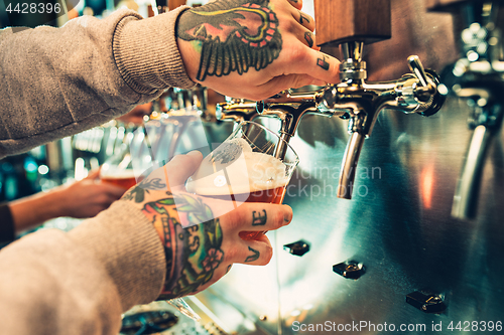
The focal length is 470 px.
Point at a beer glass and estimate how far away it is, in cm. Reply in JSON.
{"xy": [246, 169], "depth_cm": 40.1}
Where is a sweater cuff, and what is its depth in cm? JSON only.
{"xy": [126, 252], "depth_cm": 35.6}
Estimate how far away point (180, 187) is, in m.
0.413
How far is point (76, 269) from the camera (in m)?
0.335
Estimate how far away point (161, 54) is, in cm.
45.1
